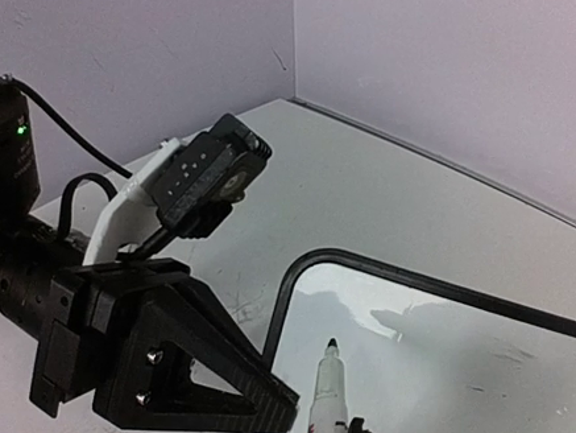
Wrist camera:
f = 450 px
Out of the marker at pixel (327, 395) and the point at (3, 374), which one is the farther away?
(A) the marker at pixel (327, 395)
(B) the point at (3, 374)
(B) the point at (3, 374)
What's the camera's distance to the point at (282, 66)?
(A) 158.4 cm
(B) 80.5 cm
(C) 40.9 cm
(B) 80.5 cm
depth check: the point at (401, 218) beyond the point at (332, 417)?
(A) Yes
(B) No
(A) Yes
